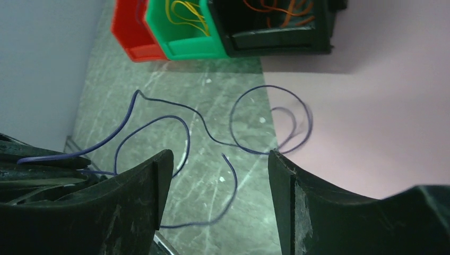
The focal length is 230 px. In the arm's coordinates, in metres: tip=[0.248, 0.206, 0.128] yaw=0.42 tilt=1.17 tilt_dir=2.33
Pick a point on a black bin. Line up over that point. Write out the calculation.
Black bin: at (258, 34)
Going straight down, the gripper lands at: (295, 160)
Gap right in the picture ≈ -0.013 m
Gap up in the picture ≈ 0.126 m
Picture right, in the arm's axes = (cos(yaw), sin(yaw)) = (cos(0.42), sin(0.42)) = (0.913, 0.408)
Picture up, in the arm's axes = (-sin(yaw), cos(yaw)) = (-0.408, 0.913)
Move = gap right × picture right + gap up × picture up = -0.013 × (0.913, 0.408) + 0.126 × (-0.408, 0.913) = (-0.063, 0.110) m
Goal = tip + move = (0.248, 0.206) + (-0.063, 0.110) = (0.185, 0.316) m
Distance to move = √((-0.063)² + 0.110²) = 0.127 m
Lined up to begin with (within 0.02 m)? 0.127 ≥ 0.02, so no
